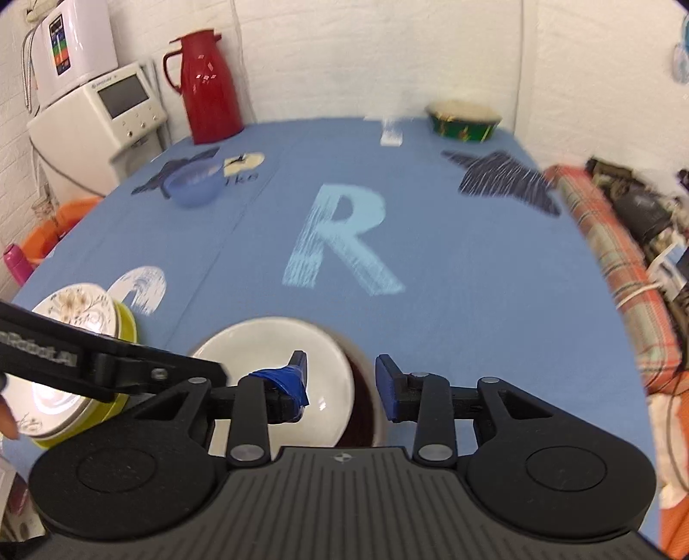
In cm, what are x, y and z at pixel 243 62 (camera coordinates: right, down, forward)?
(-25.5, -55.3, 64.6)

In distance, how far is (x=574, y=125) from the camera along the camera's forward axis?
58.5 cm

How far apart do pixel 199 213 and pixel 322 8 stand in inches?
21.80

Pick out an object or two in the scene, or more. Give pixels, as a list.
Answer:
- larger bowl (362, 388)

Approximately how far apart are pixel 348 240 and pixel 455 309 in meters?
0.142

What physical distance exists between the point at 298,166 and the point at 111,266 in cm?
33.3

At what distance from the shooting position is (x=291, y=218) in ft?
1.283

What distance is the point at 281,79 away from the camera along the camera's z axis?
0.673 metres

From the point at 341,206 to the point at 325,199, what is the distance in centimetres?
3.2

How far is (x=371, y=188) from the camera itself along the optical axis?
43.2 centimetres

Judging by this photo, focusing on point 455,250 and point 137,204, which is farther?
point 137,204

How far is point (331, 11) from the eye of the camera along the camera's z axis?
53.5 centimetres

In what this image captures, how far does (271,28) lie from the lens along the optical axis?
0.577 m

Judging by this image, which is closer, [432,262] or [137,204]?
[432,262]

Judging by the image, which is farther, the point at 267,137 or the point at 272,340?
the point at 267,137

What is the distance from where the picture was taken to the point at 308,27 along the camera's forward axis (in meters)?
0.570

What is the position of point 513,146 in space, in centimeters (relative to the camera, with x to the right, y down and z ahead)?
(34.5, -27.6, 55.1)

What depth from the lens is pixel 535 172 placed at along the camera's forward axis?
1.511 ft
